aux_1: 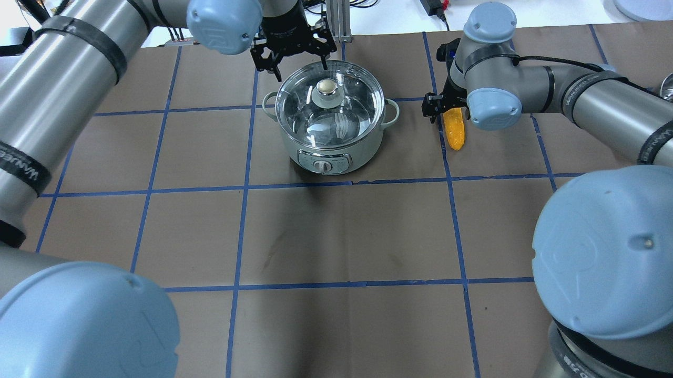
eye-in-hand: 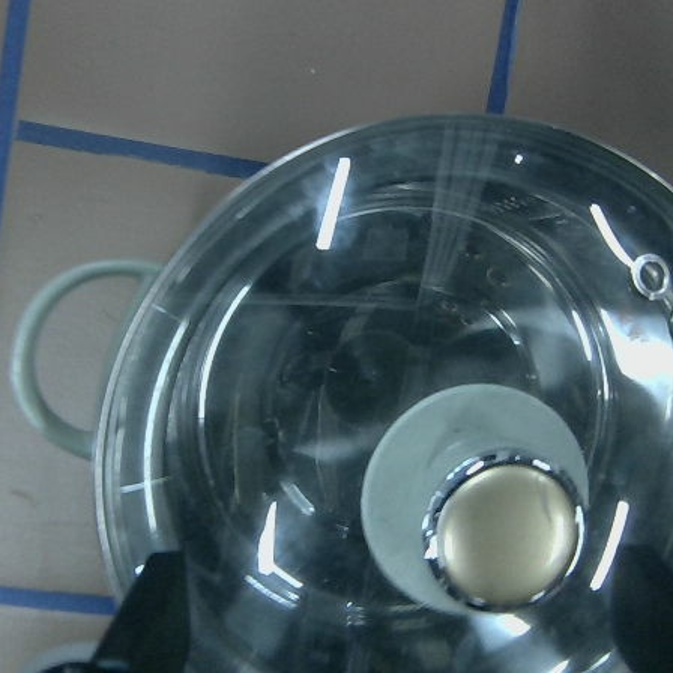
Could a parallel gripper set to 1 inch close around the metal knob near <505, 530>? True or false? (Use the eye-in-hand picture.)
False.
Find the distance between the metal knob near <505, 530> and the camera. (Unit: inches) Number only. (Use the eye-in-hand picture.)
7.3
